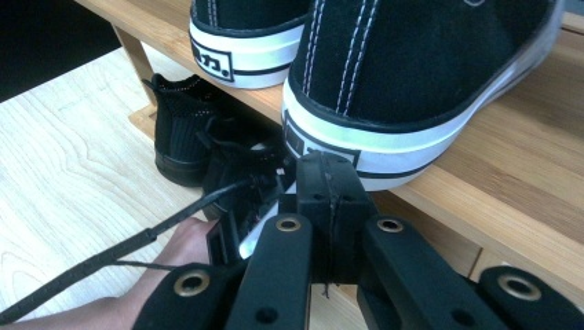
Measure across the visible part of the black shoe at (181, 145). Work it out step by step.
True span ≈ 11.0 cm
Opposite edges: (180, 183), (184, 80)
Span in the image = √((184 − 180)² + (183 − 80)²) = 103 px
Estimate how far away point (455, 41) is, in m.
0.11
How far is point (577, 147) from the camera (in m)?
0.15
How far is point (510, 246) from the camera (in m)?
0.12
